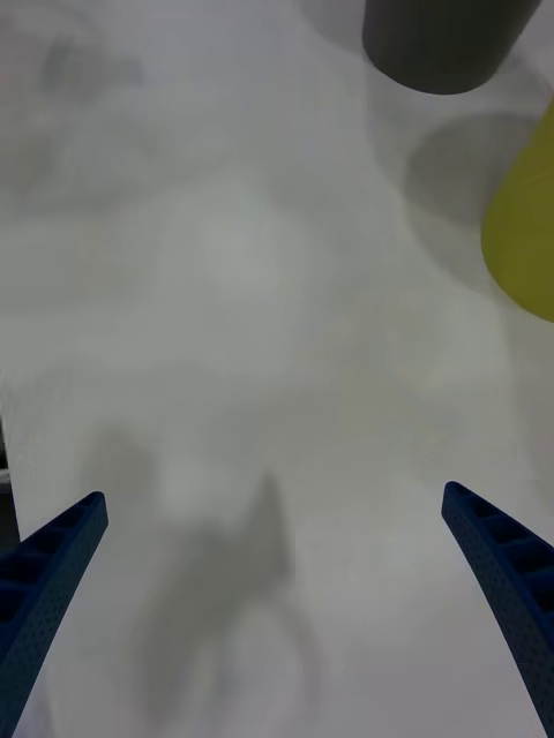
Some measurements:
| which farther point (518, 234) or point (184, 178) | Point (184, 178). |
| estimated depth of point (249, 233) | 40 cm. |
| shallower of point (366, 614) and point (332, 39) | Point (366, 614). |
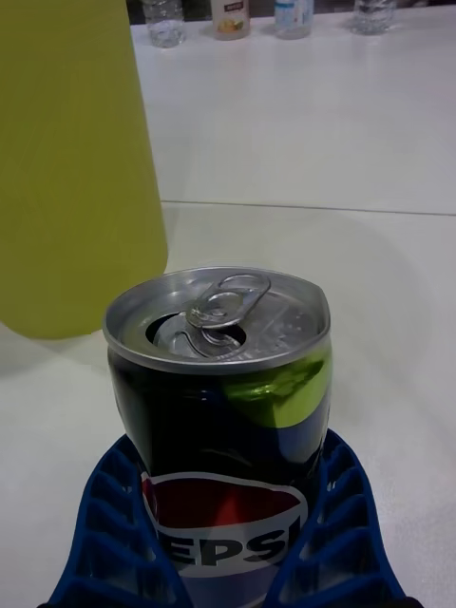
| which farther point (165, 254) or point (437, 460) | Point (165, 254). |
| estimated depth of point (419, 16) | 64 cm. |
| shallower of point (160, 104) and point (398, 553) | Point (398, 553). |
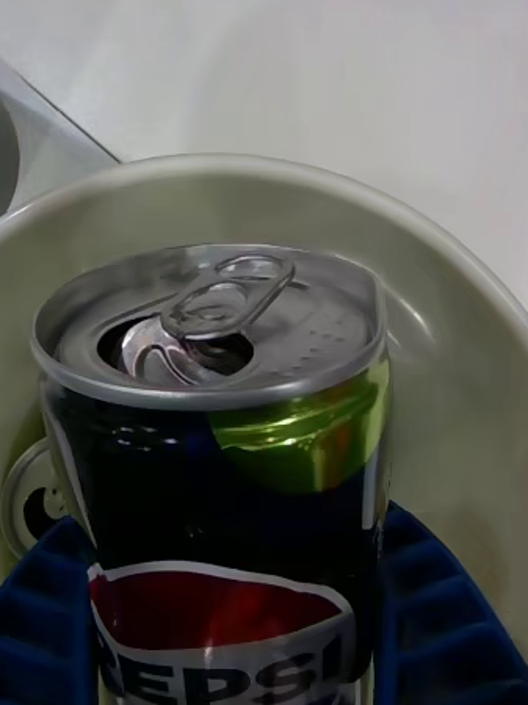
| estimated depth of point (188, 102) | 40 cm. |
